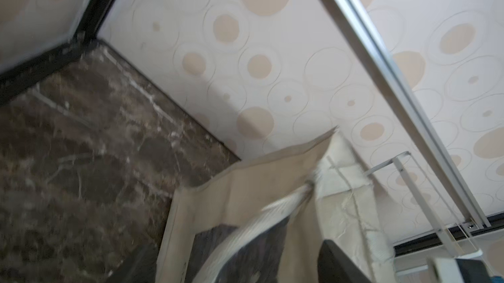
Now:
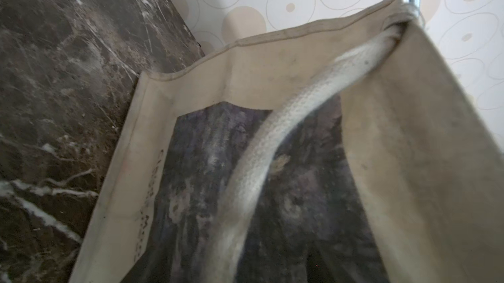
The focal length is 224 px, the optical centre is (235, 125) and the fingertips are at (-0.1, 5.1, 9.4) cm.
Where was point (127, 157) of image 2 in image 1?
[164, 269]
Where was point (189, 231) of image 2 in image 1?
out of view
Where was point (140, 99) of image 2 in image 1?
[174, 215]
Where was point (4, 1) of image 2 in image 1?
[87, 183]
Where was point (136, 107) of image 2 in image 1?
[171, 222]
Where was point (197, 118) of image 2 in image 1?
[206, 237]
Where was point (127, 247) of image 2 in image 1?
out of view
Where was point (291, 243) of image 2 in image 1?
out of view
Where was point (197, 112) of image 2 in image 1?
[207, 231]
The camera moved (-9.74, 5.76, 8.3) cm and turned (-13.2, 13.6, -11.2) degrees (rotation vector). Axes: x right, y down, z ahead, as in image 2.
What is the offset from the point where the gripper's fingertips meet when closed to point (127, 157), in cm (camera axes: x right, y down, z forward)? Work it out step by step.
In image 1: (164, 269)
Lens distortion: small
Corrected for the turn = (164, 269) rotated by (13.2, -13.6, 11.2) degrees = (88, 196)
Disparity in x = 88 - 127 = -39 px
Pixels from centre = 88 - 235 = -147 px
Depth = (focal length × move right - pixels from centre × move ahead) / disparity = (224 × (-9.74) - (-147) × 8.3) / (-39) = (-2181.76 - (-1220.1)) / (-39) = -961.66 / (-39) = 24.7 cm
Right of the camera ≈ -11.8 cm
Down from the camera ≈ 3.3 cm
From the fingertips = (right, down, depth) - fingertips = (-11.8, 3.3, 24.7) - (-0.1, 5.1, 9.4) = (-11.7, -1.8, 15.3) cm
Between the fingers? no
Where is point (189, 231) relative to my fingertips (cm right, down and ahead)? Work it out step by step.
In image 1: out of view, so can't triangulate
Estimated depth ≈ 16.9 cm
Right of the camera ≈ -3.5 cm
Down from the camera ≈ 7.5 cm
From the fingertips = (right, down, depth) - fingertips = (-3.5, 7.5, 16.9) - (-0.1, 5.1, 9.4) = (-3.4, 2.4, 7.5) cm
Between the fingers? no
